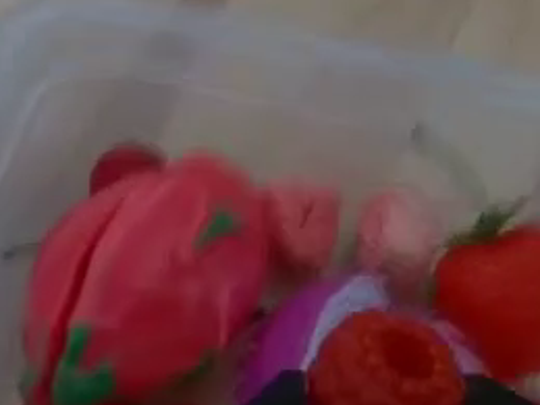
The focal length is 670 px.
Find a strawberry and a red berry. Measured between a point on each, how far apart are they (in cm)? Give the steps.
Strawberry: pixel (383, 372), depth ≈ 9.3 cm
Red berry: pixel (129, 152), depth ≈ 18.0 cm
Difference in the image plane ≈ 7.7 cm
Depth difference = 18.0 - 9.3 = 8.7 cm
Distance = √(difference in the image plane² + depth difference²) = √(7.7² + 8.7²) = 11.6 cm
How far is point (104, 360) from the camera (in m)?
0.133
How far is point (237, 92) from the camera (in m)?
0.221
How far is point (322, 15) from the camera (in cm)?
24.1
